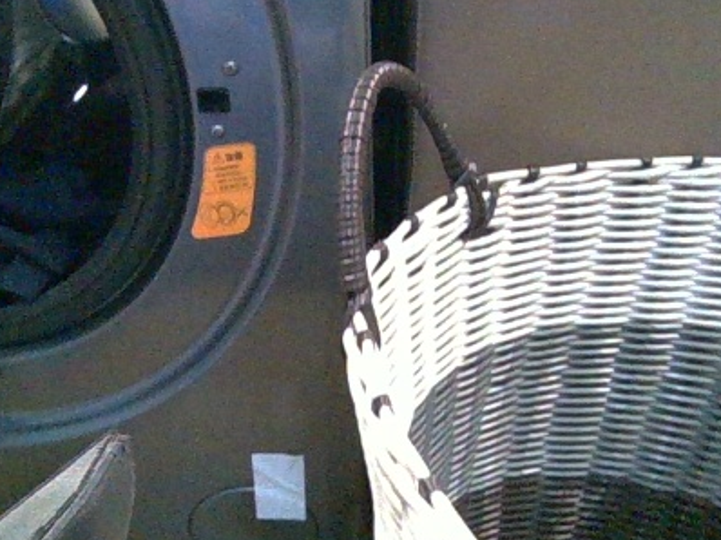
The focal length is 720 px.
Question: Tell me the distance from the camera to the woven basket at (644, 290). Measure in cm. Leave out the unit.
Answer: 45.0

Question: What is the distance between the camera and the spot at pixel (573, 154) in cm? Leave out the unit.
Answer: 42.7

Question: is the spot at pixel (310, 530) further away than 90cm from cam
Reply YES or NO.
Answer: NO

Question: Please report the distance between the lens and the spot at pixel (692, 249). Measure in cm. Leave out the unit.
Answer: 43.8

